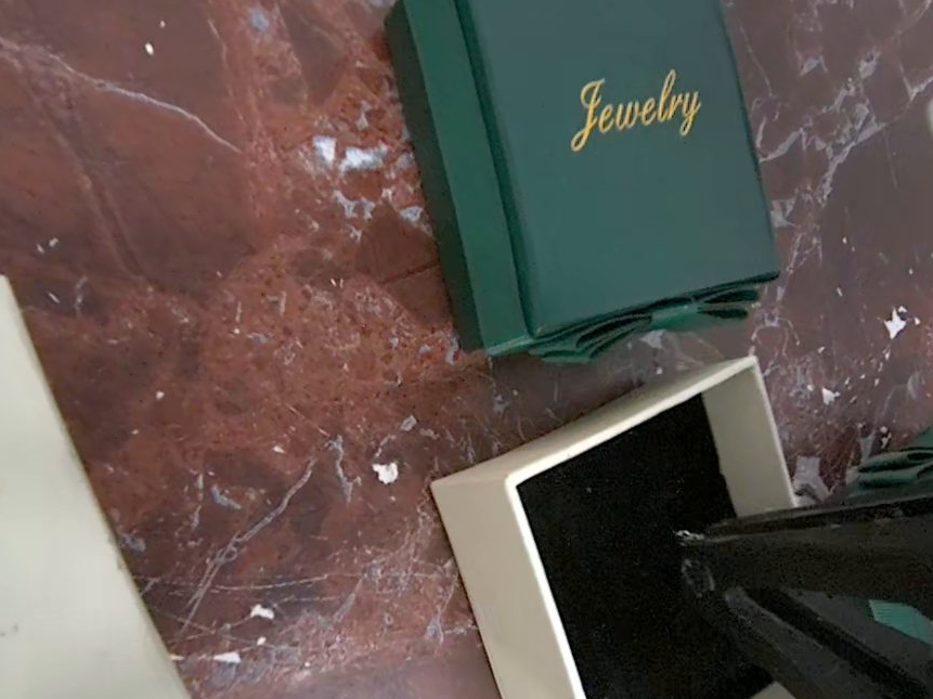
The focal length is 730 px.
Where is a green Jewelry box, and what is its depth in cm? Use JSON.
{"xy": [558, 34], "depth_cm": 16.2}
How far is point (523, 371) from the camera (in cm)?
19.5
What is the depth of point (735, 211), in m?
0.18
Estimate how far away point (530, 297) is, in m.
0.15
